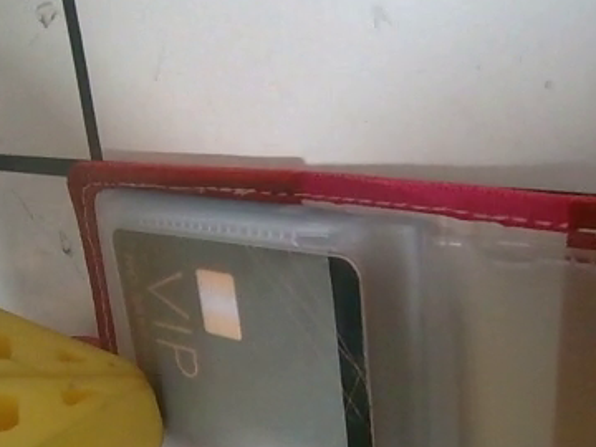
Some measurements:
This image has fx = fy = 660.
the grey credit card @ (249, 366) depth estimate	10 cm
the spot at (471, 418) depth (from camera)	8 cm
line length the spot at (538, 120) to the grey credit card @ (249, 366)	6 cm
the spot at (509, 222) observed depth	8 cm
depth to the spot at (353, 244)	8 cm
the spot at (538, 120) z-depth	8 cm
the spot at (543, 95) depth value	8 cm
the spot at (471, 418) to the spot at (353, 244) dist	3 cm
